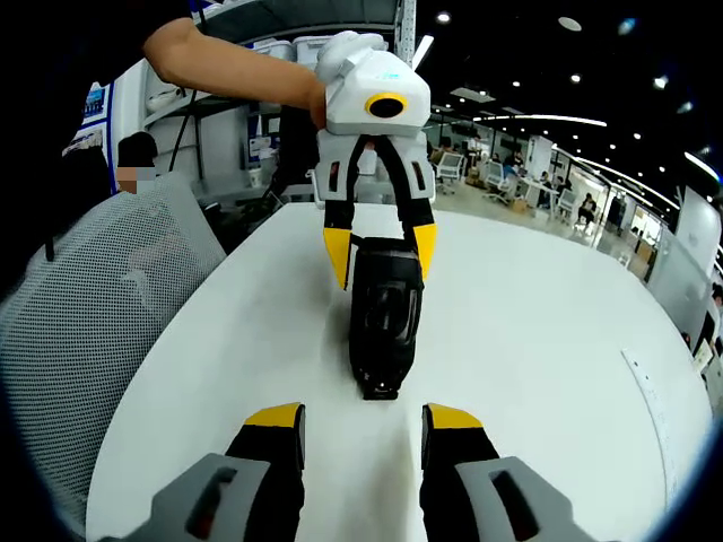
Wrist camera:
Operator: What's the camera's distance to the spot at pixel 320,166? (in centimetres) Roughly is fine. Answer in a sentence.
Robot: From the viewpoint of this photo, the spot at pixel 320,166 is 17cm away.
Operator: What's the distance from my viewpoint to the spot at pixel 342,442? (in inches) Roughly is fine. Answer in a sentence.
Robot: Relative to the camera, the spot at pixel 342,442 sits at a depth of 5in.
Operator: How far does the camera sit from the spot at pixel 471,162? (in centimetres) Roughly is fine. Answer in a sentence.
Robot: The distance from the camera to the spot at pixel 471,162 is 412cm.
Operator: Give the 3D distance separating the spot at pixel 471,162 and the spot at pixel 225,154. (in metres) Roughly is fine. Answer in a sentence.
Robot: The actual distance between the spot at pixel 471,162 and the spot at pixel 225,154 is close to 4.49m.
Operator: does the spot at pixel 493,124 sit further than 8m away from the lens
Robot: no
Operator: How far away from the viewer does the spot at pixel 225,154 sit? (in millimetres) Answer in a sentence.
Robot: The spot at pixel 225,154 sits 1748mm from the camera.
